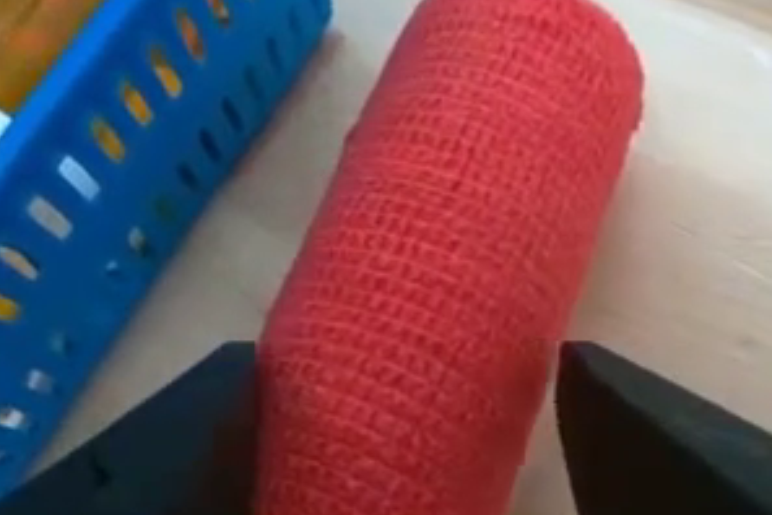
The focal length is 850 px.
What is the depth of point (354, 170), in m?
0.114
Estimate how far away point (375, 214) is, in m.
0.106
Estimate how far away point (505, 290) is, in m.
0.103
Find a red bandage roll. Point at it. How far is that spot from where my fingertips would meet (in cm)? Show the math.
Where the fingertips would meet: pixel (422, 381), depth ≈ 11.0 cm
Red bandage roll: pixel (432, 282), depth ≈ 10.1 cm
Ahead = object depth - fingertip depth = 10.1 - 11.0 = -0.9 cm
Right of the fingertips ≈ 0.0 cm
Down from the fingertips ≈ -1.3 cm
Distance = √(ahead² + right² + down²) = √((-0.9)² + 0.0² + (-1.3)²) = 1.6 cm
